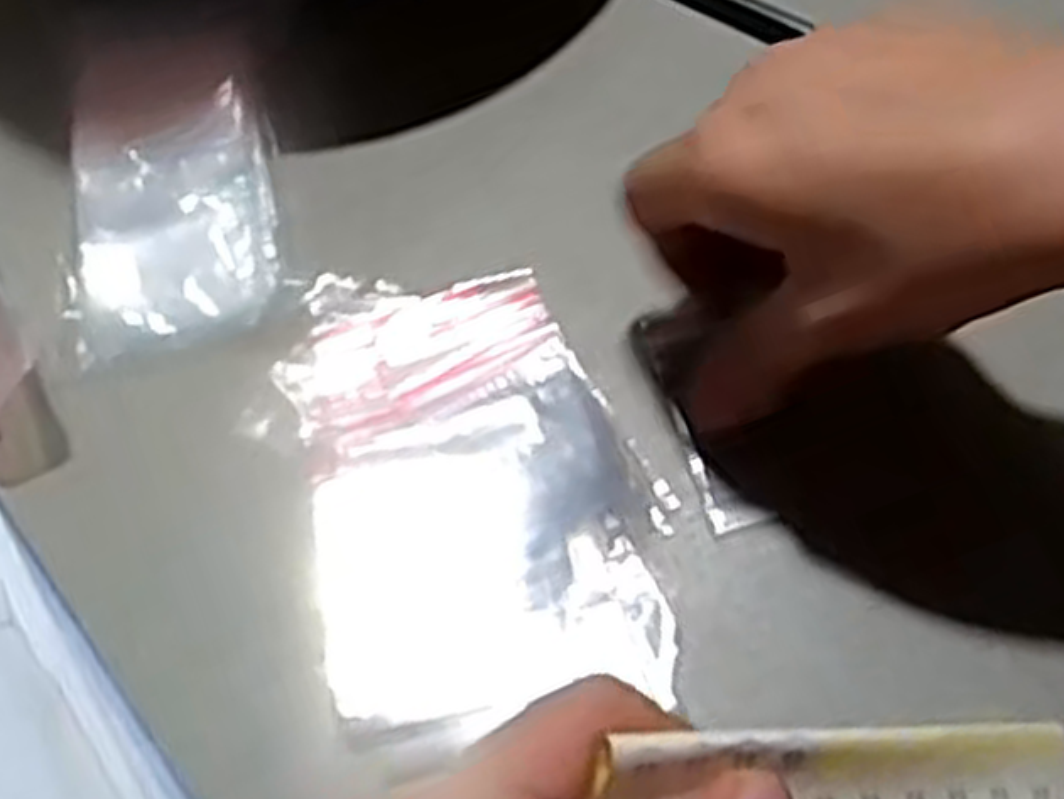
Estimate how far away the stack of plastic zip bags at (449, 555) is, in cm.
36.1
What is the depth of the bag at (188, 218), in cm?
40.5
